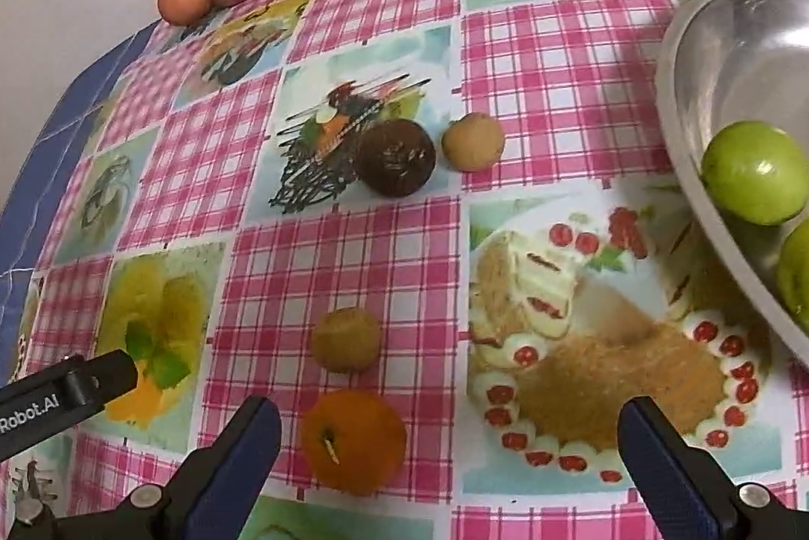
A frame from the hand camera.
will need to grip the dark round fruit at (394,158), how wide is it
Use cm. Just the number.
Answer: 3.4
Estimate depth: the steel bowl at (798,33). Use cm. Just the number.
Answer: 16.6
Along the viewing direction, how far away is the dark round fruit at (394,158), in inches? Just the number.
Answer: 7.1
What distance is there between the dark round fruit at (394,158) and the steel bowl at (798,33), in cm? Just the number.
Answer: 23.0
